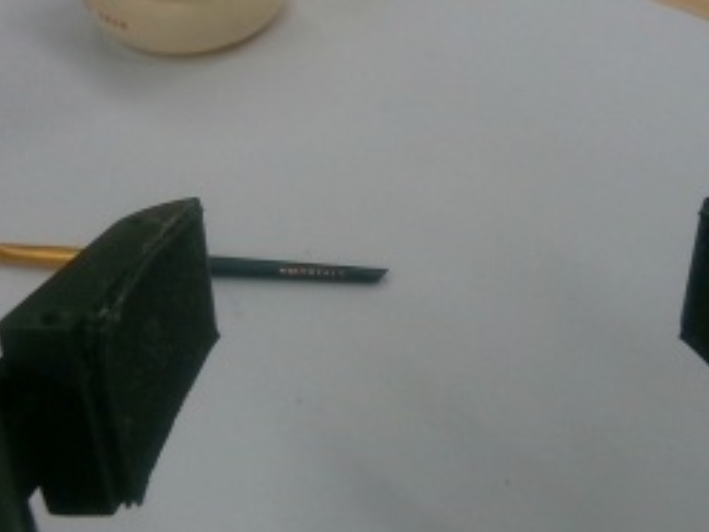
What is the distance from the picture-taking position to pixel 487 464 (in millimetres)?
181

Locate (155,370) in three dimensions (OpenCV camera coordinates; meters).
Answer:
(-0.027, 0.014, 0.087)

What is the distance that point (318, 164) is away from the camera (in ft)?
0.866

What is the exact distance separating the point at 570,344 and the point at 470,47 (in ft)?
0.589

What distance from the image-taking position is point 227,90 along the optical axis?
29.9 centimetres

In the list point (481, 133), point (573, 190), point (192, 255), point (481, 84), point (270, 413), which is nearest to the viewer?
point (192, 255)

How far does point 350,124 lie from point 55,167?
0.126m

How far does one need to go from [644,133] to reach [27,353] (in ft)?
0.880

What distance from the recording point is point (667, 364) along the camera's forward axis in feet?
0.647

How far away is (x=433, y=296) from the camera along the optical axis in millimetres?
220

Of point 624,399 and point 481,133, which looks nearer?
point 624,399

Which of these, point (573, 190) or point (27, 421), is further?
point (573, 190)

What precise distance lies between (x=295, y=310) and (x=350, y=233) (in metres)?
0.040

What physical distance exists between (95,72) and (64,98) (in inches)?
0.87

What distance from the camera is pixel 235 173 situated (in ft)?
0.861

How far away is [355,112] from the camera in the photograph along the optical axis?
0.935 feet

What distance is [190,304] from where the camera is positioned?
9.8 centimetres

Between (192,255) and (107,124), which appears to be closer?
(192,255)

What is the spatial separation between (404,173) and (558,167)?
0.217 ft

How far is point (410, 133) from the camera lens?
10.83 inches

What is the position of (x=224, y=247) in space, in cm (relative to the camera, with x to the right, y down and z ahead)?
(-4.8, -0.7, 23.8)

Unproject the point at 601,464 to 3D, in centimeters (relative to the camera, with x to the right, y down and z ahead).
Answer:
(7.3, 5.9, 17.9)

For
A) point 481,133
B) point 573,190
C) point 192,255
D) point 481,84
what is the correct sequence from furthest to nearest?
point 481,84
point 481,133
point 573,190
point 192,255
